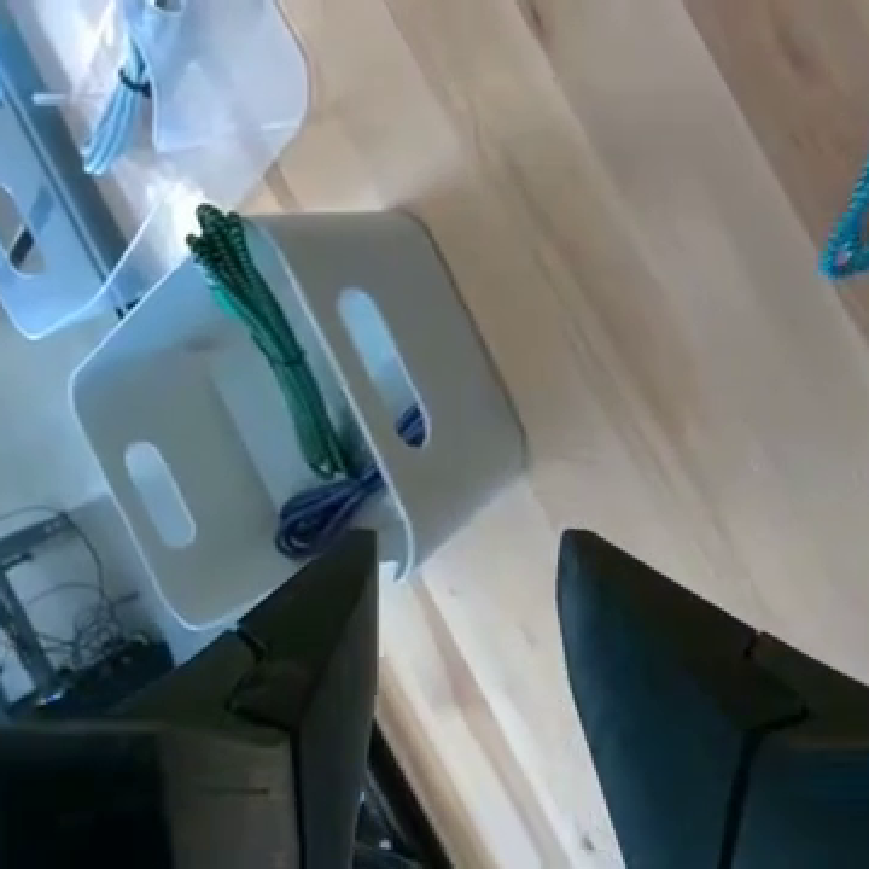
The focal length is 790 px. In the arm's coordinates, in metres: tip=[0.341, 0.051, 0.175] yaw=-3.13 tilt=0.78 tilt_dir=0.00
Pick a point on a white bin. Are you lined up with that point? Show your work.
White bin: at (175, 394)
Where the gripper would land if it went straight down: (860, 368)
Error right in the image ≈ -0.306 m
Error up in the image ≈ -0.058 m
Image right, in the arm's axes = (cos(yaw), sin(yaw)) = (cos(-3.13), sin(-3.13)) = (-1.000, -0.012)
Image up, in the arm's axes = (-sin(yaw), cos(yaw)) = (0.012, -1.000)
Move = error right × image right + error up × image up = -0.306 × (-1.000, -0.012) + (-0.058) × (0.012, -1.000) = (0.305, 0.062) m
Goal = tip + move = (0.341, 0.051) + (0.305, 0.062) = (0.646, 0.113) m
Length of the move = √(0.305² + 0.062²) = 0.311 m
Lined up (within 0.02 m)? 0.311 ≥ 0.02, so no
